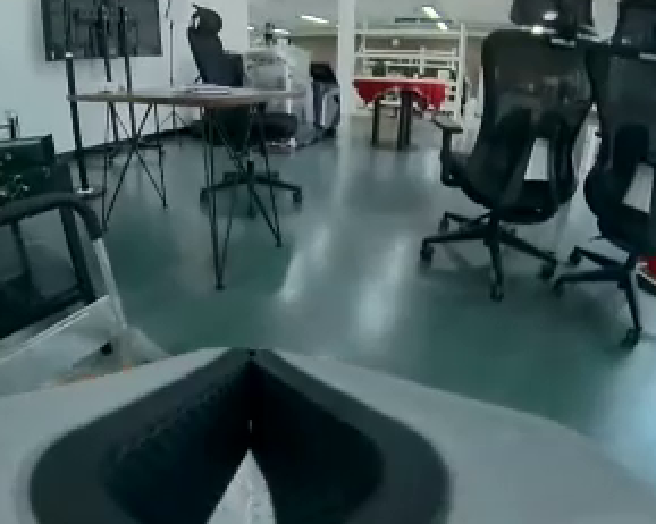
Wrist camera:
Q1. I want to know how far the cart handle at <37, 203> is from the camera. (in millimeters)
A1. 606 mm

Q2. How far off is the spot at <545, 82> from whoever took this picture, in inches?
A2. 40.0 in

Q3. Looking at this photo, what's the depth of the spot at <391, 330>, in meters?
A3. 1.235 m

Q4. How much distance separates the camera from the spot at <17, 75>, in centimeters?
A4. 180.3 cm

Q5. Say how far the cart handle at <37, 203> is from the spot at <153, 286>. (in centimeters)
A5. 71.9 cm

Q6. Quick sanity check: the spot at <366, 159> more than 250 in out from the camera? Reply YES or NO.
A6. NO

